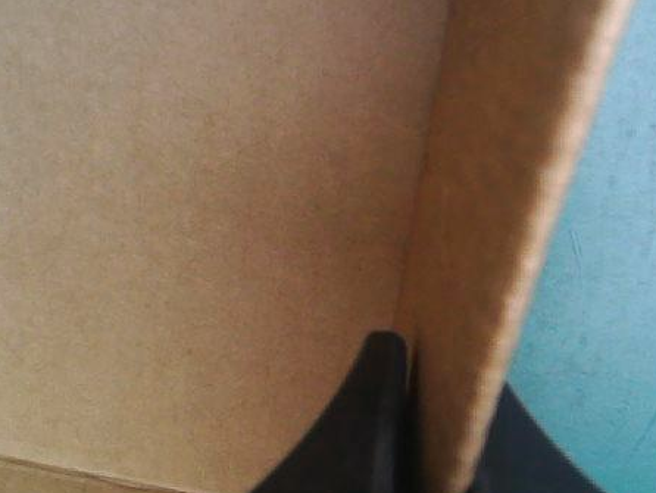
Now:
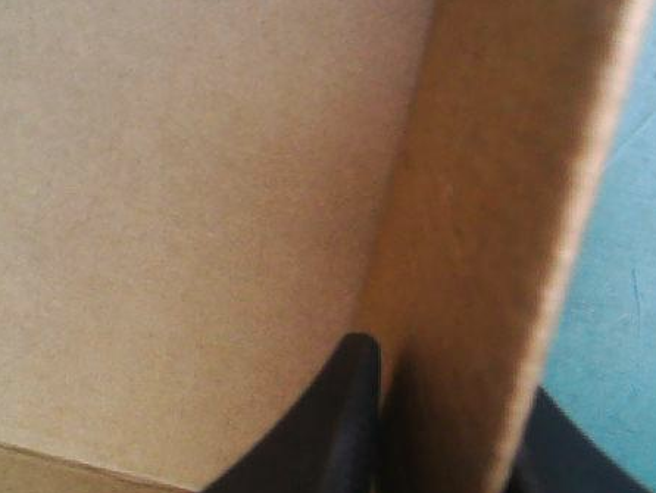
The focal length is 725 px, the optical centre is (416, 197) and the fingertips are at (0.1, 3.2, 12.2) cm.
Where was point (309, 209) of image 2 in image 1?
[290, 211]
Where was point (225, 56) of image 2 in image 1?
[195, 62]
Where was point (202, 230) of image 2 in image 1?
[181, 238]
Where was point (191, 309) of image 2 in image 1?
[177, 317]
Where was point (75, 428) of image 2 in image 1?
[69, 438]
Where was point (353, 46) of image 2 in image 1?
[331, 46]
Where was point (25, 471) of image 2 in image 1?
[23, 483]
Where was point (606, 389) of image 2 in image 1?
[559, 337]
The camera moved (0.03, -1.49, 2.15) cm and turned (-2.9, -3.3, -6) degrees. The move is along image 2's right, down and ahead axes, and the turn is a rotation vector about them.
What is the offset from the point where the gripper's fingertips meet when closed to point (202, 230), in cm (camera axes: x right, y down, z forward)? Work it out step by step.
In image 1: (181, 238)
Lens distortion: small
With the camera's turn undone = (181, 238) rotated by (2.9, 3.3, 6) degrees = (225, 179)
Parallax in y = 179 - 230 = -51 px
Pixels from centre = 179 - 197 = -18 px
Depth = (focal length · move down - pixels from centre · move ahead) / parallax = (725 · (-1.49) - (-18) · 2.15) / (-51) = (-1080.25 - (-38.7)) / (-51) = -1041.55 / (-51) = 20.4 cm
Right of the camera = (x - centre x) · depth / focal length = (202 - 416) · 20.4 / 725 = -6.0 cm
Down from the camera = (y - centre y) · depth / focal length = (230 - 197) · 20.4 / 725 = 0.9 cm
From the fingertips = (right, down, depth) - fingertips = (-6.0, 0.9, 20.4) - (0.1, 3.2, 12.2) = (-6.1, -2.3, 8.2) cm
Is that point where the fingertips would close? no
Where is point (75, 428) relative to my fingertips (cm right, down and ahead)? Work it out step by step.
In image 1: (69, 438)
Lens distortion: small
With the camera's turn undone = (69, 438) rotated by (2.9, 3.3, 6) degrees = (103, 359)
Parallax in y = 359 - 428 = -69 px
Pixels from centre = 359 - 197 = 162 px
Depth = (focal length · move down - pixels from centre · move ahead) / parallax = (725 · (-1.49) - 162 · 2.15) / (-69) = (-1080.25 - 348.3) / (-69) = -1428.55 / (-69) = 20.7 cm
Right of the camera ≈ -9.6 cm
Down from the camera ≈ 6.5 cm
From the fingertips = (right, down, depth) - fingertips = (-9.6, 6.5, 20.7) - (0.1, 3.2, 12.2) = (-9.7, 3.3, 8.5) cm
Is that point where the fingertips would close? no
